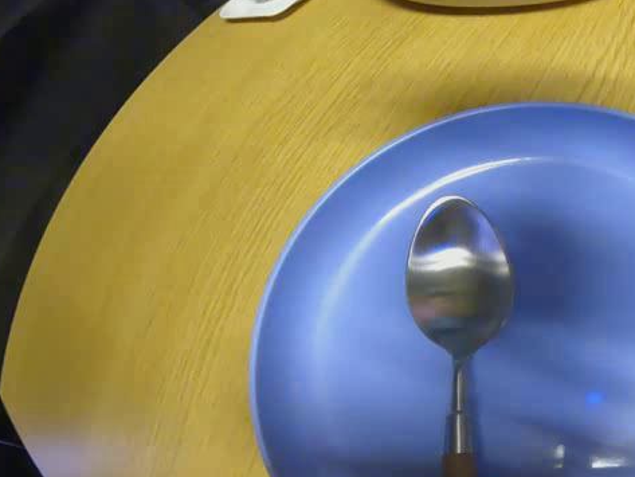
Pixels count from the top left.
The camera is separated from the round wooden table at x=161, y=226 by 11 in.
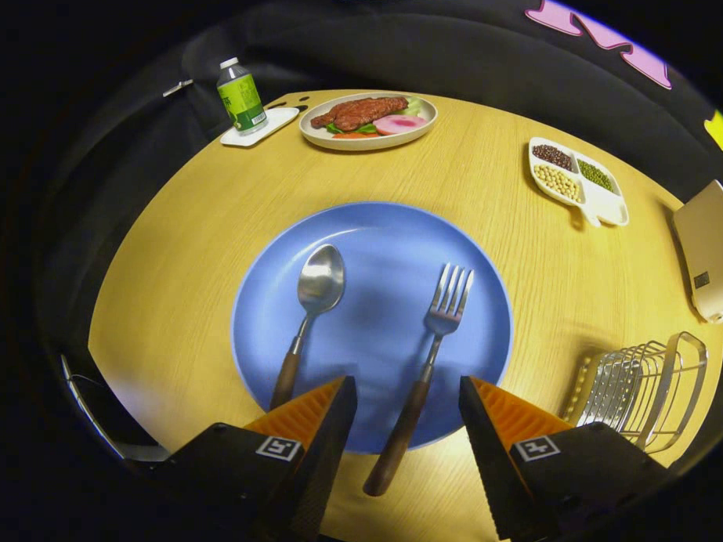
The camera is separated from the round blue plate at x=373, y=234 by 9 in.
